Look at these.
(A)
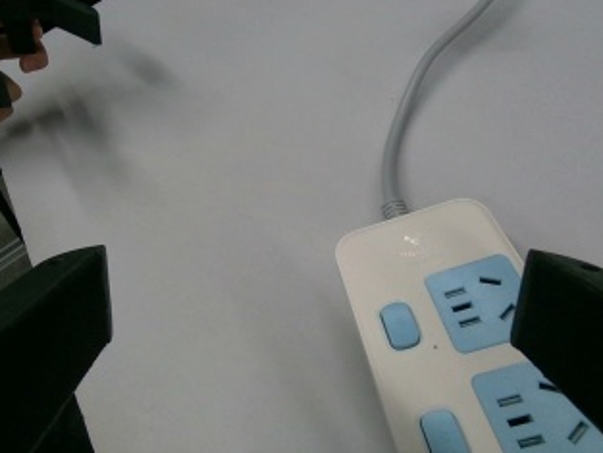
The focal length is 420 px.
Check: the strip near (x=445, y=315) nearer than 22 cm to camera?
yes

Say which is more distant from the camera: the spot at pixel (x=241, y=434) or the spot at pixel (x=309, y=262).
spot at pixel (x=309, y=262)

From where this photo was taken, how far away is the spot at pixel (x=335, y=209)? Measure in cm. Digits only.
24.2

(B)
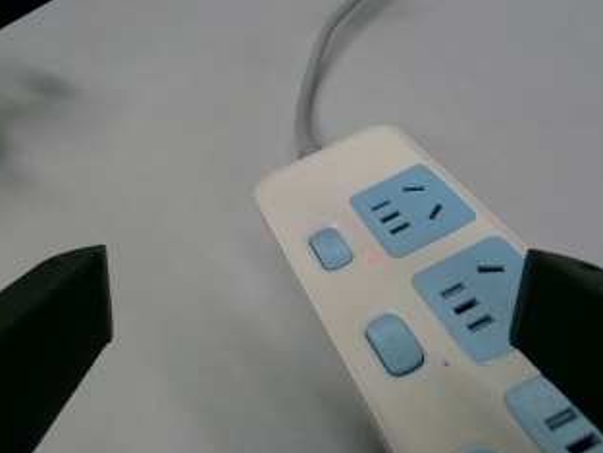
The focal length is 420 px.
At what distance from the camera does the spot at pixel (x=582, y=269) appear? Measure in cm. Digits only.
8.1

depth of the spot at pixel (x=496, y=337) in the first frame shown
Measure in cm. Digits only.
15.7

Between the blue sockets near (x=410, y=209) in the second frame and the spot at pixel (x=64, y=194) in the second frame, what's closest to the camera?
blue sockets near (x=410, y=209) in the second frame

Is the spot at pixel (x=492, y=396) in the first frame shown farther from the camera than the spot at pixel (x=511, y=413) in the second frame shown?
yes

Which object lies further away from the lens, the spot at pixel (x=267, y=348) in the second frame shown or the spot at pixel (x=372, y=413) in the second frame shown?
spot at pixel (x=267, y=348) in the second frame shown

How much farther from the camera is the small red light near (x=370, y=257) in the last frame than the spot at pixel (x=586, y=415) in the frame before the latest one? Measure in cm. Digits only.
6.9

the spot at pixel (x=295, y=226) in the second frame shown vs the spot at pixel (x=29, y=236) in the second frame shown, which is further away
spot at pixel (x=29, y=236) in the second frame shown

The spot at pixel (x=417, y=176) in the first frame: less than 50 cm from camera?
yes

